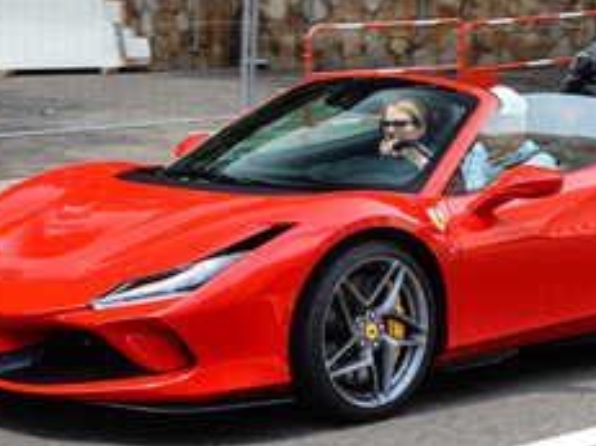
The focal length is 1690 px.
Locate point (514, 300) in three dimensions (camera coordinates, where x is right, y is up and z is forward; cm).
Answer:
(84, -30, 653)

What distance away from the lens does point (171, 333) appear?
5.64m

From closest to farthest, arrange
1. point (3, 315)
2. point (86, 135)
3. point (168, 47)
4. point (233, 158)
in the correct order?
point (3, 315)
point (233, 158)
point (86, 135)
point (168, 47)

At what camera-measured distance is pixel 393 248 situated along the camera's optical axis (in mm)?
6144

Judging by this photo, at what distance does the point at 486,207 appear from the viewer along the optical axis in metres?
6.44

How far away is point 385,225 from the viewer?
20.0 ft

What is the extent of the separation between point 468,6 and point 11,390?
17773 millimetres

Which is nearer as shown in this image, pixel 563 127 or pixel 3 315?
pixel 3 315

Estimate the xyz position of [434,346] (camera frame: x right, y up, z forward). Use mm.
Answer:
(513, -465, 6334)

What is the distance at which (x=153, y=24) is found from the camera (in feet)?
69.9

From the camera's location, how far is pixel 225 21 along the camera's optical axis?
21928mm

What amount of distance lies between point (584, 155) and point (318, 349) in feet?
5.66

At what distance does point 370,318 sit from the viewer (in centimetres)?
610

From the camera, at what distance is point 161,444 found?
19.3 feet

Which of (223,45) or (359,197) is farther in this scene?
(223,45)

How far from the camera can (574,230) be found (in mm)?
6693

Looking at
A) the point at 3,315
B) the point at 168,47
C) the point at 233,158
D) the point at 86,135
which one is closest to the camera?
the point at 3,315

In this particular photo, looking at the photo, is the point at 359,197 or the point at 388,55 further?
the point at 388,55

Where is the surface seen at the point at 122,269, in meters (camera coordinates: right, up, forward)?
(-0.60, -0.16, 5.78)

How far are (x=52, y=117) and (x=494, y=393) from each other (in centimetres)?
988

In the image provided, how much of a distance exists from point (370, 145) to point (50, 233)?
52.1 inches

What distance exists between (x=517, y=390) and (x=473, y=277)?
63 cm

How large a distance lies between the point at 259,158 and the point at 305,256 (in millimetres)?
1021
